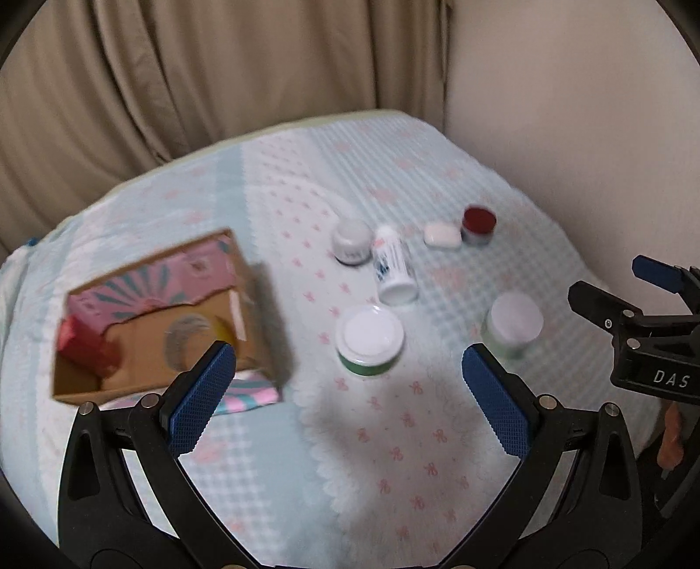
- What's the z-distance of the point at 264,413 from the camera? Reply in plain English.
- Depth: 9.9 inches.
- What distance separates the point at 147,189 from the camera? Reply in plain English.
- 22.9 inches or so.
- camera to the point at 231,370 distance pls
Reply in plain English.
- That's 4.0 inches.
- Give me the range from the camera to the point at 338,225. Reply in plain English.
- Somewhere near 14.8 inches.
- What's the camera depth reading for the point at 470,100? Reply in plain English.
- The point at 470,100 sits about 24.6 inches away.
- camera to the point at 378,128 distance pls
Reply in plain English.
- Close to 26.6 inches.
